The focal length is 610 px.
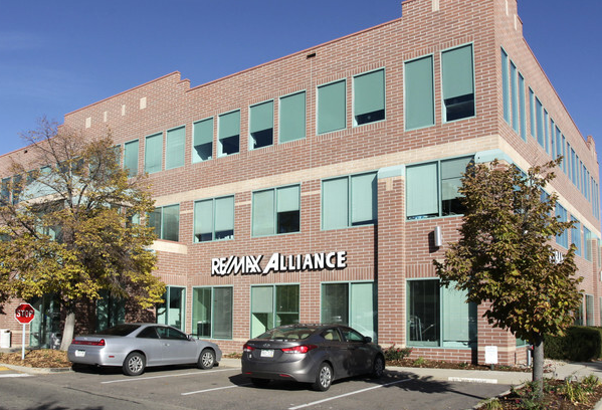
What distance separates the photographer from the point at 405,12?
69.6 feet

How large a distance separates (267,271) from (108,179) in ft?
22.5

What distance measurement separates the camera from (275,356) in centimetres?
1344

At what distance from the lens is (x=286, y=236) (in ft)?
75.4

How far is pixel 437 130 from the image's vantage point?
19.7 meters

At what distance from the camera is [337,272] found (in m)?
21.3

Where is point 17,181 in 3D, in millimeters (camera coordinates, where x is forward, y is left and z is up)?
(20828, 9964, 832)

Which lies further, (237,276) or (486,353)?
(237,276)

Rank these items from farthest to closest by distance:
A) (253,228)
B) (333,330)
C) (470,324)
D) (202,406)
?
(253,228) → (470,324) → (333,330) → (202,406)

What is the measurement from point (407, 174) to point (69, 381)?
1200cm

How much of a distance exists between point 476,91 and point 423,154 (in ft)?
8.21

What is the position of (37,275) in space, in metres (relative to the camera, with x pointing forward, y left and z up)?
(18.26, 8.09, -2.18)

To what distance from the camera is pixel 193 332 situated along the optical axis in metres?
25.4

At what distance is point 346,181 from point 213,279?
7.28 m

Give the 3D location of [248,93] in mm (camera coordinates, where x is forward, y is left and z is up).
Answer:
(25300, 2196, 4653)

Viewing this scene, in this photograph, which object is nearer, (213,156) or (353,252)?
(353,252)

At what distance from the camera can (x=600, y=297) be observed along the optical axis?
36082 millimetres

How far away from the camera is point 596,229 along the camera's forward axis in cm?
3773

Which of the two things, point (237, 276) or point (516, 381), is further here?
point (237, 276)

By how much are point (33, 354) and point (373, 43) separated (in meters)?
15.9

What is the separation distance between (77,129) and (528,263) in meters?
27.5

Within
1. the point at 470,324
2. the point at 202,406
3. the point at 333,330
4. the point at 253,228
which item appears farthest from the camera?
the point at 253,228

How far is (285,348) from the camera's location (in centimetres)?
1339
